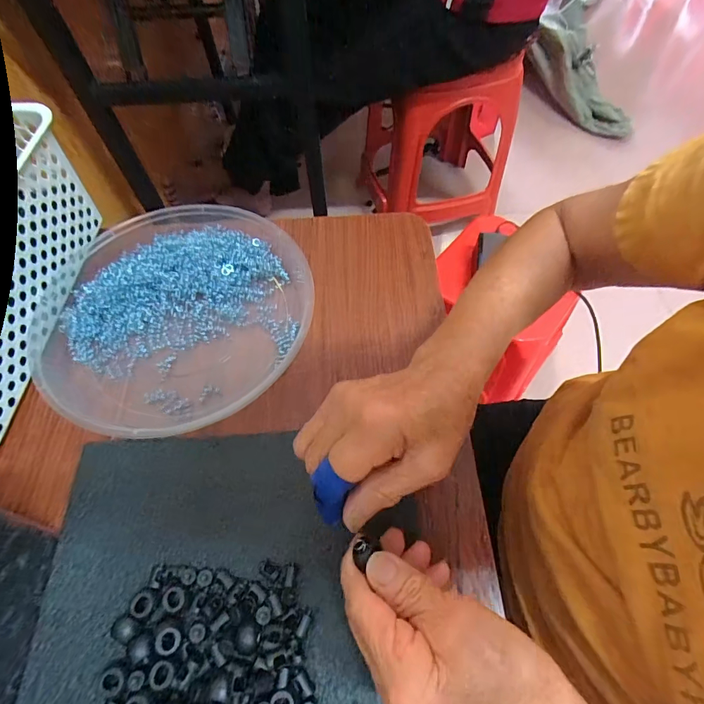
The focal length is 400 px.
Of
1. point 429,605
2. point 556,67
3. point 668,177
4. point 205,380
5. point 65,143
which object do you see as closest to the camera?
point 429,605

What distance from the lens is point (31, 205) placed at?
334mm

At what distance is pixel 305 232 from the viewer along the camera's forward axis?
0.42 meters

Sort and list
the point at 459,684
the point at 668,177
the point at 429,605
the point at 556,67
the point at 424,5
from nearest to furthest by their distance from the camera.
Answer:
the point at 459,684
the point at 429,605
the point at 668,177
the point at 424,5
the point at 556,67

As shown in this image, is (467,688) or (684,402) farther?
(684,402)

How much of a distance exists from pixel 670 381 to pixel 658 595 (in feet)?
0.39

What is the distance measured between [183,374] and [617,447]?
0.33 metres

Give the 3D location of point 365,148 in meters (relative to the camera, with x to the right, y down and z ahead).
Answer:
(0.042, -0.656, 1.284)

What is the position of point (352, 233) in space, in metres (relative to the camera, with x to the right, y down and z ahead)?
(0.000, -0.125, 0.420)

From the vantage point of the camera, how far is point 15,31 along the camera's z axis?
54.5 cm

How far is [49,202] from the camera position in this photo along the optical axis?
35.4 centimetres

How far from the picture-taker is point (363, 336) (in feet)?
1.20

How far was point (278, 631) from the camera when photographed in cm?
23.9

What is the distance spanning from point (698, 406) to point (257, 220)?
1.211ft

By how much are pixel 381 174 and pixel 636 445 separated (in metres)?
1.14

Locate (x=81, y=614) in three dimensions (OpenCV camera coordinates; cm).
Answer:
(-17.2, 16.7, 25.4)

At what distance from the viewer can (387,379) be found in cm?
24.1

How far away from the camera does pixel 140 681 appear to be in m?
0.23

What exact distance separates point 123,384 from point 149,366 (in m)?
0.03

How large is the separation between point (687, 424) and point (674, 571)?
0.08 m

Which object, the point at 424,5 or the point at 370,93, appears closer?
the point at 424,5

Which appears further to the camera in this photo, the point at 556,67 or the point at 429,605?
the point at 556,67

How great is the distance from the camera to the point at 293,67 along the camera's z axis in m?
0.74
